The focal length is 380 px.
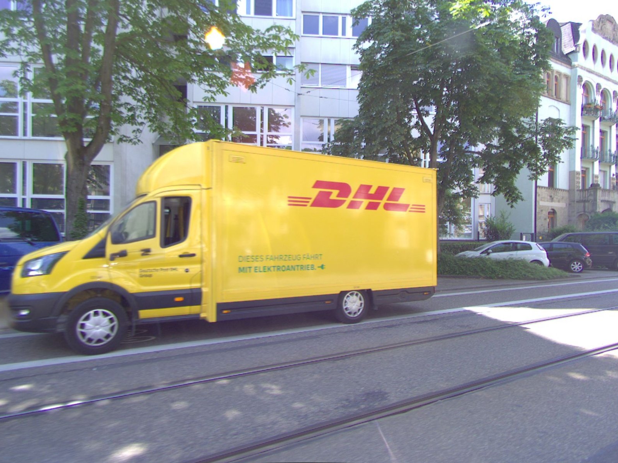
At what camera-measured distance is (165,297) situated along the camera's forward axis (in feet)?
16.8

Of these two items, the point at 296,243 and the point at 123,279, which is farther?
the point at 296,243

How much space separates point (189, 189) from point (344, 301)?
124 inches

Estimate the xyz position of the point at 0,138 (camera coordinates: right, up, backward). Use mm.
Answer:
(-12265, 3563, -15114)

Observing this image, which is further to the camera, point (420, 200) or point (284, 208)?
point (420, 200)

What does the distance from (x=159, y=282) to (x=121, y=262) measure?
55cm

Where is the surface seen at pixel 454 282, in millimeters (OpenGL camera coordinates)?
(4662, -1584, -12240)

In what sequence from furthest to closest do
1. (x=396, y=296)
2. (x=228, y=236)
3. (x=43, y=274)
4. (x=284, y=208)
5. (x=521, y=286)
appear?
(x=521, y=286) > (x=396, y=296) > (x=284, y=208) > (x=228, y=236) > (x=43, y=274)

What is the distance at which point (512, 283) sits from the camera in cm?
1262

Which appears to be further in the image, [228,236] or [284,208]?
[284,208]

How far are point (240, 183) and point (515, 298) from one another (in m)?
7.49

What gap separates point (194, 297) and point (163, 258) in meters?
0.67

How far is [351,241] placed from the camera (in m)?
6.62

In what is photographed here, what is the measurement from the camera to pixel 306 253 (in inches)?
244

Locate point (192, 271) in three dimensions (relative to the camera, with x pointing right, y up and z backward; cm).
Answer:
(-165, -53, -535)

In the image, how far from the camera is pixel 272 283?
5882mm

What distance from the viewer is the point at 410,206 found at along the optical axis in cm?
730

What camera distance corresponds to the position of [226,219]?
18.1ft

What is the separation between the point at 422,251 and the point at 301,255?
2.73m

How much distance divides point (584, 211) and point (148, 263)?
117ft

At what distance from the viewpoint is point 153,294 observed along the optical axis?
201 inches

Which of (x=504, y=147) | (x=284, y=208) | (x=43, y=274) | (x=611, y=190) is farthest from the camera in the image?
(x=611, y=190)

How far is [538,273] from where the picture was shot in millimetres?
14510
